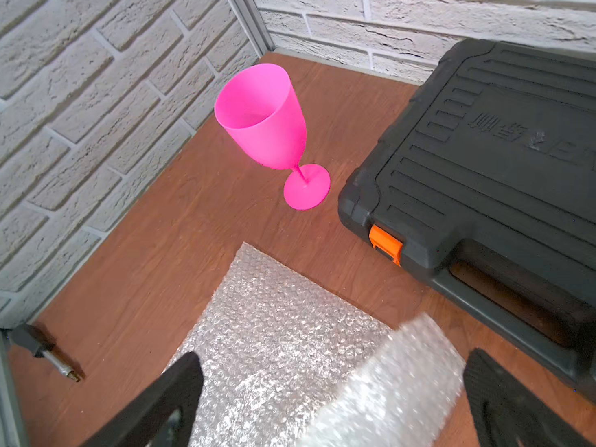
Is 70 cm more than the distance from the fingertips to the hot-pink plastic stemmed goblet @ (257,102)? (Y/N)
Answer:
Y.
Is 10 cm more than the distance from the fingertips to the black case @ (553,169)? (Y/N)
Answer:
N.
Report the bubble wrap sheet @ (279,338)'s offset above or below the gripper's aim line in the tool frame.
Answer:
Down by 18.1 cm.
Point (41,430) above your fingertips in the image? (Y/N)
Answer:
N.
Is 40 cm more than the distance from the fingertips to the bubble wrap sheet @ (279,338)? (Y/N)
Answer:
Y.
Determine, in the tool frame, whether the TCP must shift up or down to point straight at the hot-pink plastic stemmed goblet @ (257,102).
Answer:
Up.
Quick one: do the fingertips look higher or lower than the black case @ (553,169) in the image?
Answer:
Lower.
